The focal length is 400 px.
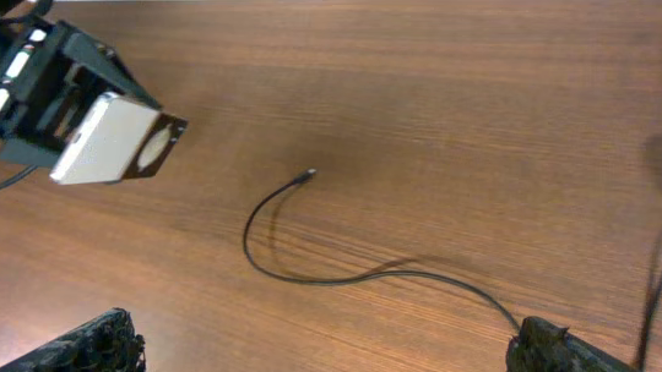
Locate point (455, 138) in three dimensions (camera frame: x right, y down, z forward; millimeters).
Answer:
(146, -55, 467)

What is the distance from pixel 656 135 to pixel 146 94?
1.634ft

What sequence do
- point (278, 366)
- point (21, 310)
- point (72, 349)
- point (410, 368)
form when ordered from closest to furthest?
point (72, 349), point (410, 368), point (278, 366), point (21, 310)

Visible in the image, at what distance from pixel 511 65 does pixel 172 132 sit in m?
0.408

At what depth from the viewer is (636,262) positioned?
1.185 ft

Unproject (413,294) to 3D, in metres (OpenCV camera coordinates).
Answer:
(0.083, 0.108, 0.397)

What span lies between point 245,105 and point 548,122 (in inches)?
15.53

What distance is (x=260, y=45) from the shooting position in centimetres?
63.1

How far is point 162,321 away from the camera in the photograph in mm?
451

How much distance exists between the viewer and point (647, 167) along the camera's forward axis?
0.398 meters

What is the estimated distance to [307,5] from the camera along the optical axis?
65.0 centimetres

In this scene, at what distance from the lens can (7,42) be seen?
30.3 centimetres

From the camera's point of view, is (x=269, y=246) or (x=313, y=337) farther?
(x=269, y=246)

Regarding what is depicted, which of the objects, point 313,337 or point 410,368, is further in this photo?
point 313,337

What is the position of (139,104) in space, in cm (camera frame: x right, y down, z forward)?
(-14.8, -6.3, 30.6)

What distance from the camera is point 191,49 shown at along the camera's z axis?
673 millimetres

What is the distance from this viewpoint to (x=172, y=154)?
1.867 ft

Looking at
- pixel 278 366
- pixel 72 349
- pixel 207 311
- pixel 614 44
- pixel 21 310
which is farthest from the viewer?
pixel 21 310

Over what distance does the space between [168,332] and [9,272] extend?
0.285 m

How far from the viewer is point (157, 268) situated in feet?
1.593

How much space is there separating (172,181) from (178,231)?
0.263 feet

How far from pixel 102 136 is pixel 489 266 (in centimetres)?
35.7
